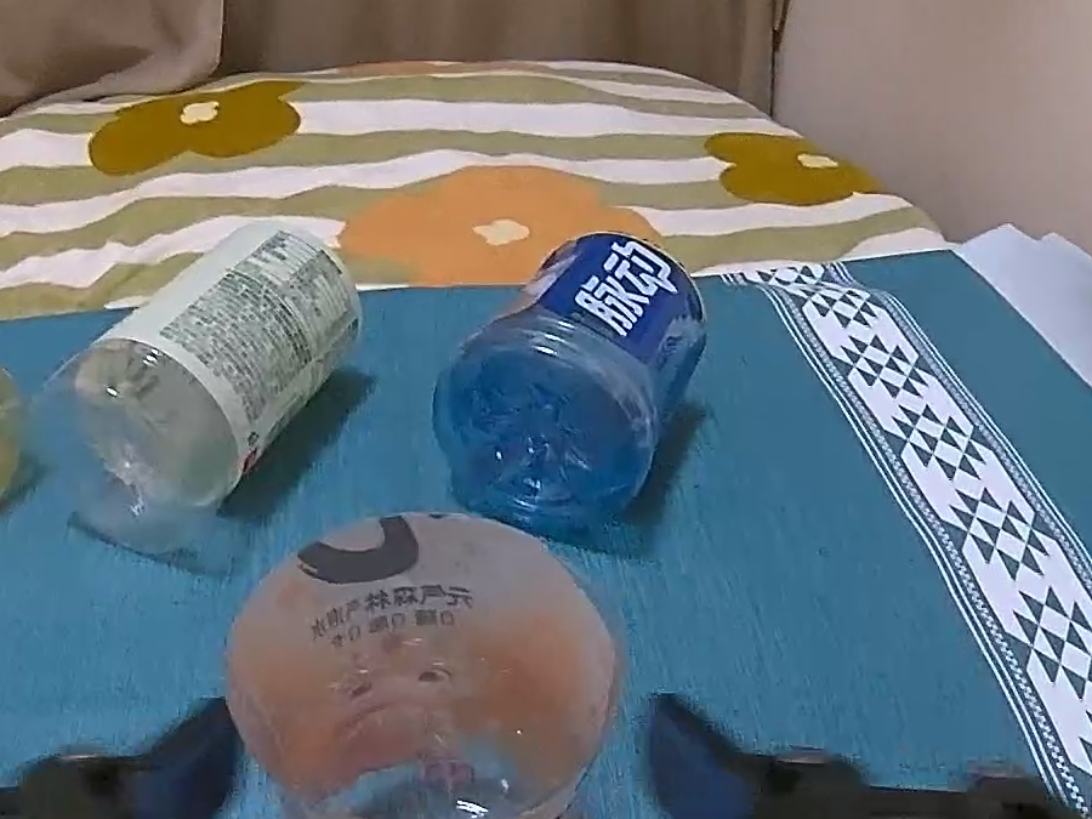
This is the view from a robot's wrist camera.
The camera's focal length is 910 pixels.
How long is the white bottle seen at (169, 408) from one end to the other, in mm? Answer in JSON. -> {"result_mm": 117}
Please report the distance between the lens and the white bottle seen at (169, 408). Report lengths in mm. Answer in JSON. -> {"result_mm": 248}
